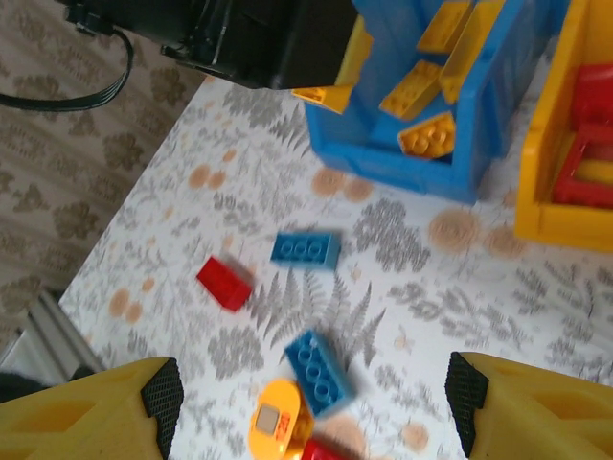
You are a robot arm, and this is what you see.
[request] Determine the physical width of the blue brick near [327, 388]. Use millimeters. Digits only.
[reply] 37
